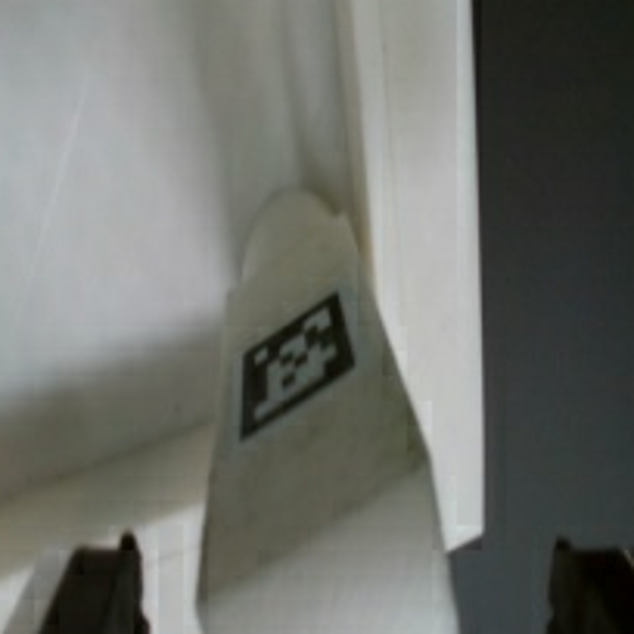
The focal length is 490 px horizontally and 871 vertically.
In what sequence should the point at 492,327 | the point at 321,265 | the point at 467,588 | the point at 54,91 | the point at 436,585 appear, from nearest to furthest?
the point at 436,585
the point at 321,265
the point at 54,91
the point at 492,327
the point at 467,588

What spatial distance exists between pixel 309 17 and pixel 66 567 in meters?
0.095

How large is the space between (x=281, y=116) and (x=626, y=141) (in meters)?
0.108

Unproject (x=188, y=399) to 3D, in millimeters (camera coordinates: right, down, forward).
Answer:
(-39, 14, 149)

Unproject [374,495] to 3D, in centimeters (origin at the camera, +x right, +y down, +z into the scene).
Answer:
(0.7, 1.2, 6.0)

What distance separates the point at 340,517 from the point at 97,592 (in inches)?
1.54

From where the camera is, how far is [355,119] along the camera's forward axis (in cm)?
11.9

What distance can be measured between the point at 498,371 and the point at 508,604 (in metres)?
0.057

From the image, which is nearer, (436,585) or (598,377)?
(436,585)

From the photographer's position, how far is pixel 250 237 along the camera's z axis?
0.139m

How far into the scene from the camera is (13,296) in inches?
5.45

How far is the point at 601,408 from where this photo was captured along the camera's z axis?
174mm

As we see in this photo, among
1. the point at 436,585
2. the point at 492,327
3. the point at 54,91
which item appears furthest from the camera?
the point at 492,327

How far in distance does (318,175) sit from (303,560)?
90 mm

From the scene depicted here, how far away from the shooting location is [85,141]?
132mm

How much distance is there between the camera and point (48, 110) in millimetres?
129

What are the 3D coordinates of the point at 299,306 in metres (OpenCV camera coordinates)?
(-0.003, -0.001, 0.099)

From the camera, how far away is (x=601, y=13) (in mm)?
145

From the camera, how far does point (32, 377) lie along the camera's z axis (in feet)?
0.472

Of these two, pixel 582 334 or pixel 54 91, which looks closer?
pixel 54 91

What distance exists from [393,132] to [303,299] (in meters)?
0.033

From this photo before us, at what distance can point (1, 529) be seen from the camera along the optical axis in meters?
0.141

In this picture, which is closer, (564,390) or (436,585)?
(436,585)
